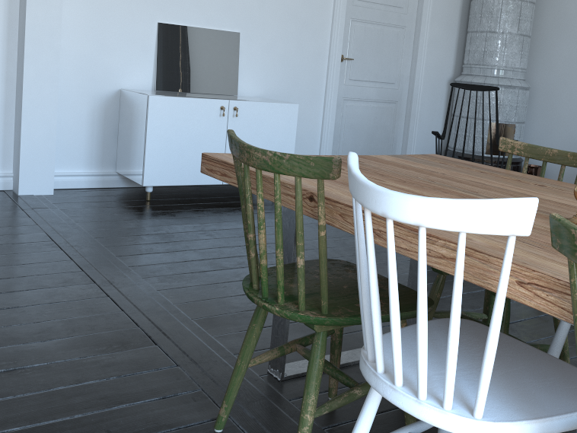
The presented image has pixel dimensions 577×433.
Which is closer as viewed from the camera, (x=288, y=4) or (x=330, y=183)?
(x=330, y=183)

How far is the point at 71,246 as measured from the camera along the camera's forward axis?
344cm

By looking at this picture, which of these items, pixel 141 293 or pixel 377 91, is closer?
pixel 141 293

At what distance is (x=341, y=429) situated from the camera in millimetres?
1966

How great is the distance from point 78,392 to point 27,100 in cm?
283

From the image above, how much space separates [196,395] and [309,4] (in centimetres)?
420

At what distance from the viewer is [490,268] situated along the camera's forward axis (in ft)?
3.79

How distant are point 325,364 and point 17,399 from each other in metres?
0.89

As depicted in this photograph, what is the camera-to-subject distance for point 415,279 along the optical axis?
2527 mm

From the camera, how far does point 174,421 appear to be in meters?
1.93

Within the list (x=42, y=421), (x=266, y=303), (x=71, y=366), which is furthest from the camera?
(x=71, y=366)

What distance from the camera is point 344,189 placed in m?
1.65

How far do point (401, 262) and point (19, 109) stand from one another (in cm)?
266

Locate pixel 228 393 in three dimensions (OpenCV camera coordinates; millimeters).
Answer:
(-161, 476, 1871)

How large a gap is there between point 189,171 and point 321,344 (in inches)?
127

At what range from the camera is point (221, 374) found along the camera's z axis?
7.28 feet

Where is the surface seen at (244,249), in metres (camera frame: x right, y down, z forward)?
(-0.24, 0.18, 3.68)

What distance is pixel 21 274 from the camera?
2989mm

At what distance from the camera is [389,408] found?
2110 mm

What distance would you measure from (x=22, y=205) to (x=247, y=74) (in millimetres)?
2071

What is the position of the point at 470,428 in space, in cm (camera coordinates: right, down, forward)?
(31, 36, 117)

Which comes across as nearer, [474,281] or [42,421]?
[474,281]

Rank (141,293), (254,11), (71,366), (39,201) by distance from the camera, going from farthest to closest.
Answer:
(254,11) → (39,201) → (141,293) → (71,366)
